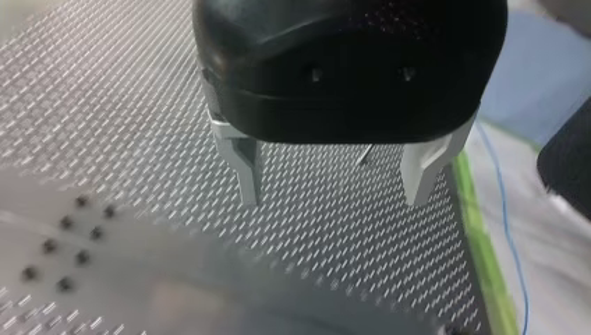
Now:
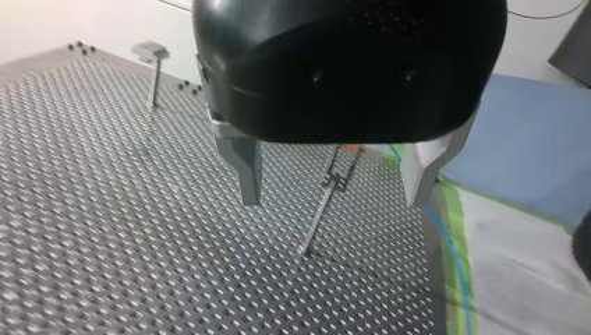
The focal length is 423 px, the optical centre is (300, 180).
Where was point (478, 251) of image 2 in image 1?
[475, 164]
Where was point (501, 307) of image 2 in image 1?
[492, 205]
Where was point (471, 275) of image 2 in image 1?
[472, 181]
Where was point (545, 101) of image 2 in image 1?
[525, 34]
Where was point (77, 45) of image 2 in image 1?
out of view
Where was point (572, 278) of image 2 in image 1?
[535, 185]
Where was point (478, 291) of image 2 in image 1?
[477, 193]
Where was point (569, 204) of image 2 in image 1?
[534, 127]
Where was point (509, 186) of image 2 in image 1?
[489, 109]
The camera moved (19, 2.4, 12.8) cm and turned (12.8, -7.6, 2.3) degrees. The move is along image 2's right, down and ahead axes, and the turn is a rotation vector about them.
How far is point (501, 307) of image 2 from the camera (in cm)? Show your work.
In image 1: (492, 205)
Lens distortion: small
With the camera's turn undone = (492, 205) rotated by (-12.8, 7.6, -2.3) degrees = (577, 299)
Parallax in x = 577 - 501 = 76 px
Pixels from centre = 577 - 300 = 277 px
Depth = (focal length × move right - pixels from centre × move ahead) / parallax = (423 × 19 - 277 × 12.8) / 76 = (8037 - 3545.6) / 76 = 4491.4 / 76 = 59.1 cm
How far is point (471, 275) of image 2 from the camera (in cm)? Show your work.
In image 1: (472, 181)
Lens distortion: small
With the camera's turn undone = (472, 181) rotated by (-12.8, 7.6, -2.3) degrees = (549, 272)
Parallax in x = 549 - 471 = 78 px
Pixels from centre = 549 - 300 = 249 px
Depth = (focal length × move right - pixels from centre × move ahead) / parallax = (423 × 19 - 249 × 12.8) / 78 = (8037 - 3187.2) / 78 = 4849.8 / 78 = 62.2 cm
